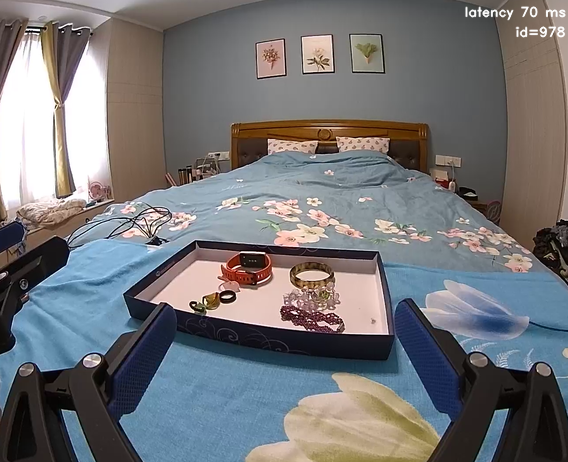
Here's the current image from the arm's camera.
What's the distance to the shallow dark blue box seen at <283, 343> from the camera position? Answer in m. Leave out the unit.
0.2
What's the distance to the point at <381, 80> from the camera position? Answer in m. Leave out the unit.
2.0
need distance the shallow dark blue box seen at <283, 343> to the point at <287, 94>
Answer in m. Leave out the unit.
2.4
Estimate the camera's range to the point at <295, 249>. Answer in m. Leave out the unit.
0.4
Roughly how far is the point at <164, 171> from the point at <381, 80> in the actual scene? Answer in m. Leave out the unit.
2.5
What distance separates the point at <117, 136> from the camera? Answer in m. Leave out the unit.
2.1
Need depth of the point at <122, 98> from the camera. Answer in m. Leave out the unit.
2.1
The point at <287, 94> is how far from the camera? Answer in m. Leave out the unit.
2.3
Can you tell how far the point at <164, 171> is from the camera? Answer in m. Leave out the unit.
2.9
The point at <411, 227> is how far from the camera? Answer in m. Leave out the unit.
0.9
